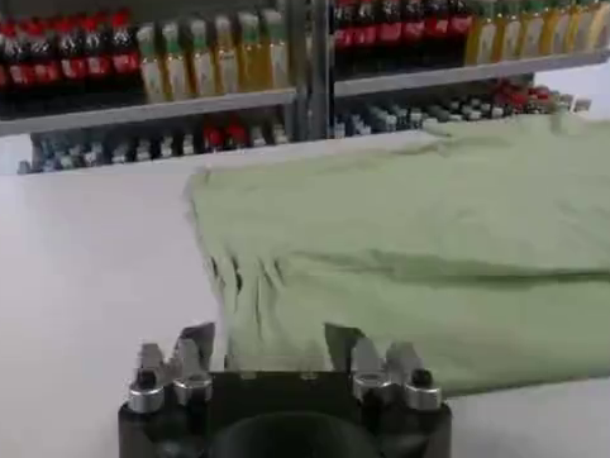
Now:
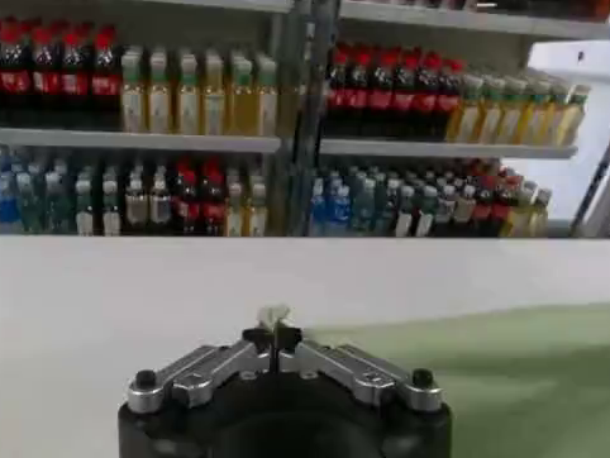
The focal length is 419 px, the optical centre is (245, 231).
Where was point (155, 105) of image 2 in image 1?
[173, 74]
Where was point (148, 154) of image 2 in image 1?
[176, 125]
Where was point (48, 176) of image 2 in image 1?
[87, 155]
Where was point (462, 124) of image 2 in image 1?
[480, 44]
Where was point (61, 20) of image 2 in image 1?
[79, 12]
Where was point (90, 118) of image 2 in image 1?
[117, 95]
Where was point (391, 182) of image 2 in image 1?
[413, 115]
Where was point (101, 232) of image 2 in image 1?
hidden
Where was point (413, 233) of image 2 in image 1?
hidden
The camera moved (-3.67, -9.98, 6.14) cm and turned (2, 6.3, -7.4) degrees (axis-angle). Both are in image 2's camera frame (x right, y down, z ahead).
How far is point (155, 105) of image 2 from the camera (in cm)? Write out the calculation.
Same point in image 1: (173, 74)
Lens distortion: small
Corrected for the turn = (173, 74) rotated by (-2, -6.3, 7.4) degrees = (146, 76)
Disparity in y = 76 - 105 = -29 px
Pixels from centre = 76 - 231 = -155 px
Depth = (focal length * move down - pixels from centre * move ahead) / disparity = (419 * (-9.98) - (-155) * 6.14) / (-29) = (-4181.62 - (-951.7)) / (-29) = -3229.92 / (-29) = 111.4 cm
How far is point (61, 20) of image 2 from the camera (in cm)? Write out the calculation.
Same point in image 1: (79, 12)
Lens distortion: small
Corrected for the turn = (79, 12) rotated by (-2, -6.3, 7.4) degrees = (57, -2)
Disparity in y = -2 - 20 = -22 px
Pixels from centre = -2 - 231 = -233 px
Depth = (focal length * move down - pixels from centre * move ahead) / disparity = (419 * (-9.98) - (-233) * 6.14) / (-22) = (-4181.62 - (-1430.62)) / (-22) = -2751 / (-22) = 125.0 cm
